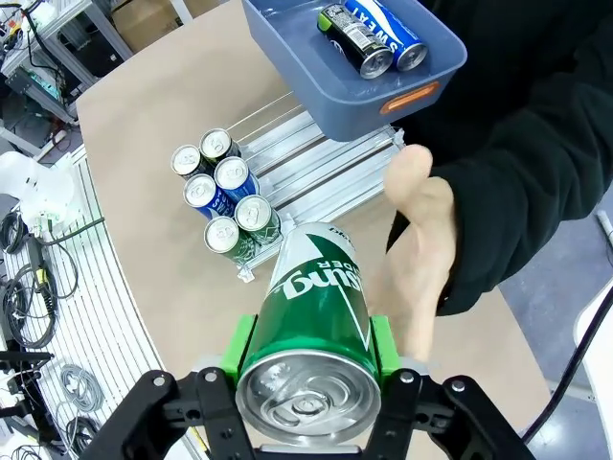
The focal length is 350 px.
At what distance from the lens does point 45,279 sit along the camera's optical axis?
2.491 feet

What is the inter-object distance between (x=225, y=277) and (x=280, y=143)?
0.27m

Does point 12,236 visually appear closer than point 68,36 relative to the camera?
Yes

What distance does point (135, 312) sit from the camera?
74.8 centimetres

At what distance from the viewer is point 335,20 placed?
35.7cm

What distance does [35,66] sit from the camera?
1.35 m

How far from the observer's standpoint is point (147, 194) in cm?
65.6

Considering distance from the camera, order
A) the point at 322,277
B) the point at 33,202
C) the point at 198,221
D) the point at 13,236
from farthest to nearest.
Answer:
the point at 13,236, the point at 33,202, the point at 198,221, the point at 322,277

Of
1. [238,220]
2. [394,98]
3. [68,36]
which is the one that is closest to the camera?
[394,98]

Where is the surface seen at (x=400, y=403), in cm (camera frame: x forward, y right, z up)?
(8.8, 2.7, -4.7)

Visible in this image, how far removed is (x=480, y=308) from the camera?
1.781 feet

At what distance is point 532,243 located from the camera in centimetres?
27.8

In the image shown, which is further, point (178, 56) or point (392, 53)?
point (178, 56)

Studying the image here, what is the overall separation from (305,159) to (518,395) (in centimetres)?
59.7

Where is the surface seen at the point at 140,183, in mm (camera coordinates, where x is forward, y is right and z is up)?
(664, -346, 116)

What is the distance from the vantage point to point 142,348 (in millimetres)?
728

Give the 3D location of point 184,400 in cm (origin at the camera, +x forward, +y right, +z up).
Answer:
(9.5, -3.8, -5.0)

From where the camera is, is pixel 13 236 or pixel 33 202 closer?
pixel 33 202

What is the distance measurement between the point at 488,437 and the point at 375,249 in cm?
51.7

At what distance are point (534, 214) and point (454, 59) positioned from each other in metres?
0.21

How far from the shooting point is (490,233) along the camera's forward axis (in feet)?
0.82

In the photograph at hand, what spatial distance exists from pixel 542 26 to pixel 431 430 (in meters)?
0.47

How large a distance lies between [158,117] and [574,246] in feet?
6.13
